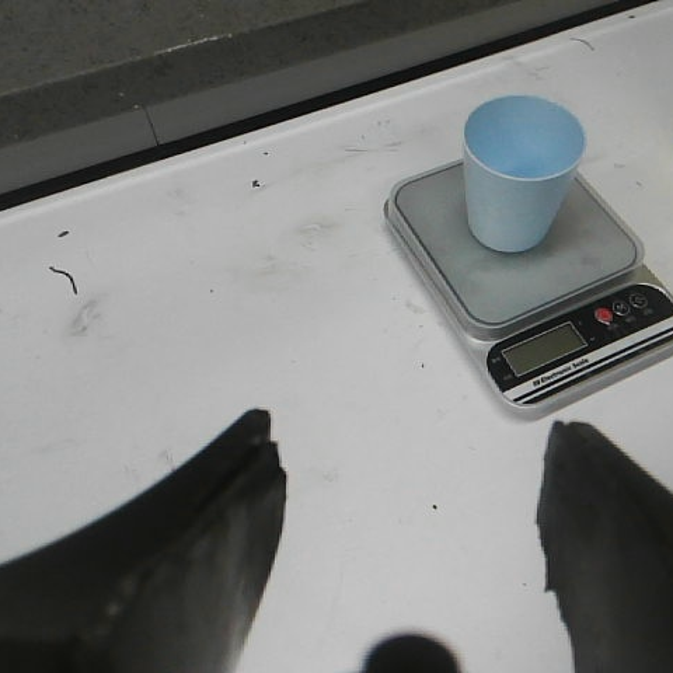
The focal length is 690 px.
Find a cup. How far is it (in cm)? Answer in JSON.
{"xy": [525, 140], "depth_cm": 45.7}
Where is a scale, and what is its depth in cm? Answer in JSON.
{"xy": [558, 318], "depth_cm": 45.8}
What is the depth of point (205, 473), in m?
0.09
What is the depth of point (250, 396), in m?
0.45
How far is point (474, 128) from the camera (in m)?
0.43
